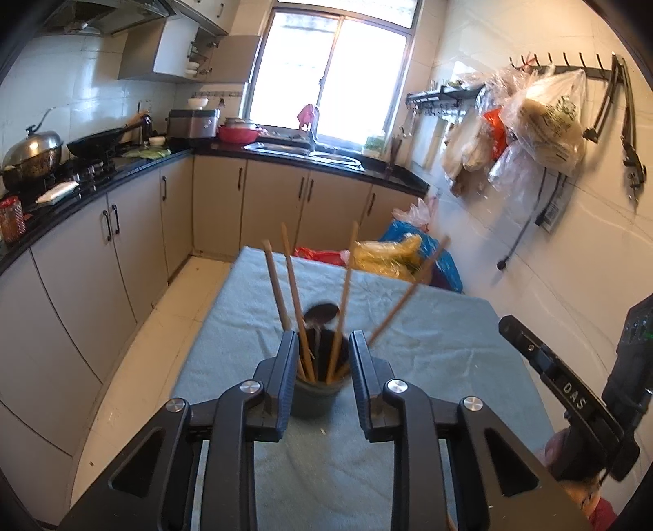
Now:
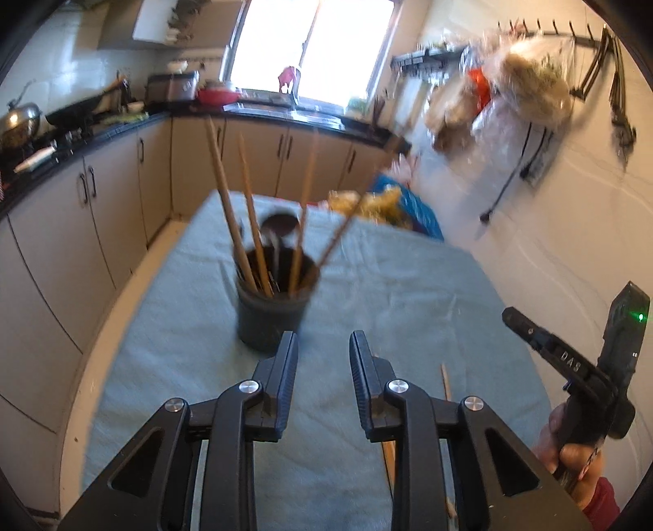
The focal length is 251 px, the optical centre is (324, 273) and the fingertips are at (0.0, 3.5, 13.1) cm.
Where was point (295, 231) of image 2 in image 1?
[336, 317]
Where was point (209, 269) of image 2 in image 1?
[247, 335]
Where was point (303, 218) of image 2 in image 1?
[343, 301]
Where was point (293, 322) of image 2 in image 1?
[332, 398]
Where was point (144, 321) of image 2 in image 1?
[189, 388]
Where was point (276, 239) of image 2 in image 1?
[319, 325]
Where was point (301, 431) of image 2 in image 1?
[337, 484]
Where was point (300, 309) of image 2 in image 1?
[336, 391]
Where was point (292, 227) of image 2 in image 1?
[333, 315]
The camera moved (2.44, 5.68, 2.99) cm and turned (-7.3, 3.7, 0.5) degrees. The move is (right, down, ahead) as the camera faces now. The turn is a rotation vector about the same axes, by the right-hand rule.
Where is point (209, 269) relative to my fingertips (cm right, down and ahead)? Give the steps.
Match in image 1: (247, 335)
Lens distortion: too large to triangulate
Depth ≈ 33.3 cm
Right of the camera ≈ -16.4 cm
Down from the camera ≈ -0.5 cm
Offset = (right, down, depth) - fingertips = (-16.4, -0.5, 33.3) - (0.0, 3.5, 13.1) = (-16.4, -4.0, 20.2) cm
Is that point where the fingertips would close? no
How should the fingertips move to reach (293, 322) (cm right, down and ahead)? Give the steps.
Match in image 1: (332, 398)
Lens distortion: too large to triangulate
Depth ≈ 24.0 cm
Right of the camera = (x - centre x) * depth / focal length = (293 - 324) * 24.0 / 251 = -3.0 cm
Down from the camera = (y - centre y) * depth / focal length = (322 - 273) * 24.0 / 251 = 4.7 cm
Offset = (right, down, depth) - fingertips = (-3.0, 4.7, 24.0) - (0.0, 3.5, 13.1) = (-3.0, 1.2, 10.9) cm
Is that point where the fingertips would close? no
